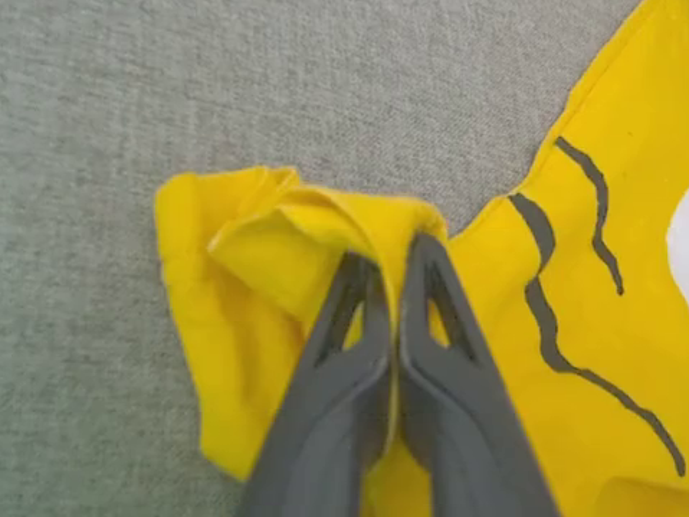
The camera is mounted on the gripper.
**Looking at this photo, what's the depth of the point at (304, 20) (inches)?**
It's roughly 6.2 in from the lens.

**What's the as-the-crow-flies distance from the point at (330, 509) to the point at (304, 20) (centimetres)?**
About 11.9 cm.

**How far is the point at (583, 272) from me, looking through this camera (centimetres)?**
The depth is 17.8 cm.

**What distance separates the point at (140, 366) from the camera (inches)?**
Roughly 4.9 in from the viewpoint.

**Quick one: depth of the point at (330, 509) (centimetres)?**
Its depth is about 6.7 cm.

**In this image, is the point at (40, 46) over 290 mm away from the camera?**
Nope.

